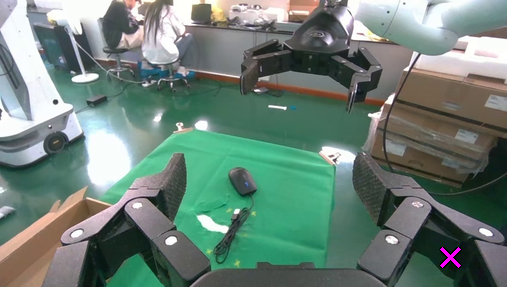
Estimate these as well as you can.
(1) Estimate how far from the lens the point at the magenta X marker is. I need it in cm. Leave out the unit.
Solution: 9.6
